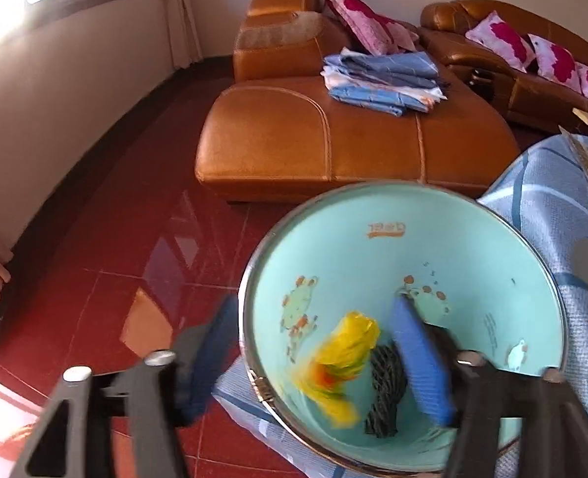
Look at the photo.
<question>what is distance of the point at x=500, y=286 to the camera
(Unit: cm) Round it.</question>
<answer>22</answer>
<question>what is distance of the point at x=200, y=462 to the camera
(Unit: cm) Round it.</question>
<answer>54</answer>
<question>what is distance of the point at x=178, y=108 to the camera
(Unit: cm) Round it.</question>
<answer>178</answer>
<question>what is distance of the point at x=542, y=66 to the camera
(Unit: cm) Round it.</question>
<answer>137</answer>
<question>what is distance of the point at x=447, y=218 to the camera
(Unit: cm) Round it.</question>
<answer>24</answer>
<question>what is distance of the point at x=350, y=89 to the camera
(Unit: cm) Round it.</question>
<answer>79</answer>
